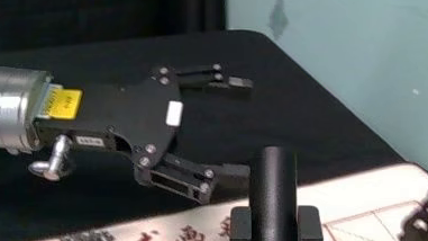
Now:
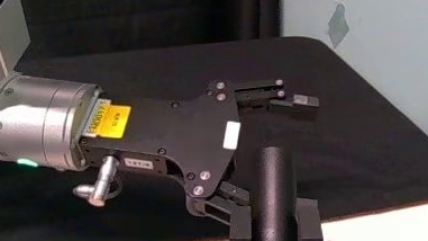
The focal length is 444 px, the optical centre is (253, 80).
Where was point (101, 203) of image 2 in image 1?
[56, 177]
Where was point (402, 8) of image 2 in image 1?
[334, 1]
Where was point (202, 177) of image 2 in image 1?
[148, 150]
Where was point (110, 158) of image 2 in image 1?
[63, 137]
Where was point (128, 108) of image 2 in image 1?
[79, 92]
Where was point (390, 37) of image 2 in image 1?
[324, 29]
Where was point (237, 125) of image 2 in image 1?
[179, 105]
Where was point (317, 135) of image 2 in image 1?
[258, 119]
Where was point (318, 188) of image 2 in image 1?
hidden
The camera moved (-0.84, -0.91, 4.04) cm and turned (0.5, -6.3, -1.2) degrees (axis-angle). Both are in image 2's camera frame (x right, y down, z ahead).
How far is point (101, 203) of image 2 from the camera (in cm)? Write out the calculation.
Match in image 1: (56, 177)
Lens distortion: small
Corrected for the turn = (56, 177) rotated by (-0.5, 6.3, 1.2) degrees = (110, 173)
Shift in y = 173 - 203 = -30 px
Pixels from centre = 173 - 80 = 93 px
Depth = (focal length * move down - pixels from centre * move ahead) / shift = (444 * (-0.91) - 93 * 4.04) / (-30) = (-404.04 - 375.72) / (-30) = -779.76 / (-30) = 26.0 cm
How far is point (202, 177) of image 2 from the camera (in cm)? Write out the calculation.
Match in image 1: (148, 150)
Lens distortion: small
Corrected for the turn = (148, 150) rotated by (-0.5, 6.3, 1.2) degrees = (197, 151)
Shift in y = 151 - 177 = -26 px
Pixels from centre = 151 - 80 = 71 px
Depth = (focal length * move down - pixels from centre * move ahead) / shift = (444 * (-0.91) - 71 * 4.04) / (-26) = (-404.04 - 286.84) / (-26) = -690.88 / (-26) = 26.6 cm
